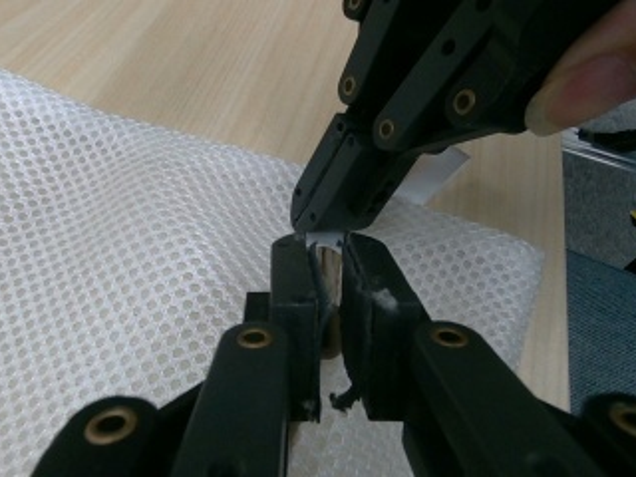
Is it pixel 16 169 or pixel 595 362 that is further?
pixel 595 362

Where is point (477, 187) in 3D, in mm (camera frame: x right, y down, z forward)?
(63, -20, 176)

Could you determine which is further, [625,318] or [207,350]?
[625,318]

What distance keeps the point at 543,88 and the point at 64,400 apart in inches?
5.39

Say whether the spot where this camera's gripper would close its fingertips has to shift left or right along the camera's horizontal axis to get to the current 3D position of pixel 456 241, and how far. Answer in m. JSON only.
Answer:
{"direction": "right", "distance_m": 0.042}

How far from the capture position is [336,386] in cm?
10.5

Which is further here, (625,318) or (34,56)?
(625,318)

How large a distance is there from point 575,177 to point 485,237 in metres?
1.214

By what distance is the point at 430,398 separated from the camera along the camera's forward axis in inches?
2.48

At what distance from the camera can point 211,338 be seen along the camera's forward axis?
12.3 cm

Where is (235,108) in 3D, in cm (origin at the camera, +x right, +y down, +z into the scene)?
(-3.5, -5.4, 17.8)

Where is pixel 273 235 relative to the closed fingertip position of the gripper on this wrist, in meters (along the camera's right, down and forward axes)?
(-0.017, -0.009, 0.028)

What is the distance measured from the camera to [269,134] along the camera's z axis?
0.175 metres

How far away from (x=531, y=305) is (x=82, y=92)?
18.3cm

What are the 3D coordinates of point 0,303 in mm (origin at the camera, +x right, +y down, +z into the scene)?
(-94, 19, 121)

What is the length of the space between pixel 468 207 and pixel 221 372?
134mm

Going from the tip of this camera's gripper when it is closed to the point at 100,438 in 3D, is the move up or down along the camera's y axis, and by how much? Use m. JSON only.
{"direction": "down", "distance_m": 0.018}

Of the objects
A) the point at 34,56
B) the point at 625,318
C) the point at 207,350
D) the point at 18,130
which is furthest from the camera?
the point at 625,318

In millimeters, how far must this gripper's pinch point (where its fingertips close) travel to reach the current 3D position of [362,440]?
47

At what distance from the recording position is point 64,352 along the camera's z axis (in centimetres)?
11.8

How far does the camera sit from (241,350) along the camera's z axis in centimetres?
6.5

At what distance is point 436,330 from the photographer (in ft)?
0.232

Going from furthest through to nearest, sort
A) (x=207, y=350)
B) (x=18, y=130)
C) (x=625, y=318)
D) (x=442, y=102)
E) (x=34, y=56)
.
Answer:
(x=625, y=318), (x=34, y=56), (x=18, y=130), (x=207, y=350), (x=442, y=102)

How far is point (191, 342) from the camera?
0.121m

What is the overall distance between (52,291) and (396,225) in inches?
4.33

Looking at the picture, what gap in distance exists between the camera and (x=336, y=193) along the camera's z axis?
12.3cm

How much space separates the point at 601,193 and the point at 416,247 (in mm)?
1243
